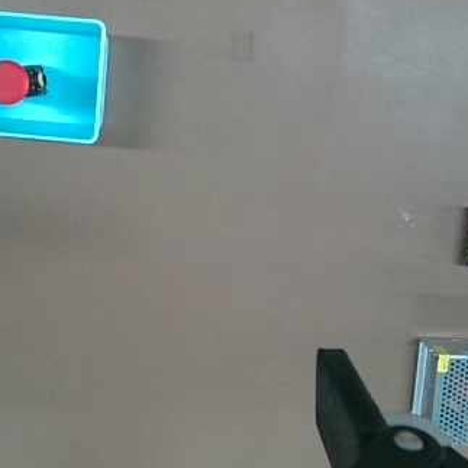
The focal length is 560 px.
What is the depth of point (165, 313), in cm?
59.4
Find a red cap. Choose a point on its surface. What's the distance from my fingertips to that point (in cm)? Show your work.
Where the fingertips would meet: at (154, 364), depth ≈ 16.4 cm
Red cap: at (6, 77), depth ≈ 48.0 cm
Ahead = object depth − fingertip depth = 48.0 − 16.4 = 31.6 cm
Right of the fingertips ≈ -14.7 cm
Down from the fingertips ≈ -12.7 cm
Straight-line distance = √(ahead² + right² + down²) = √(31.6² + (-14.7)² + (-12.7)²) = 37.1 cm
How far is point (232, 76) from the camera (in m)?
0.561
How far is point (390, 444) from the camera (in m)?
0.105
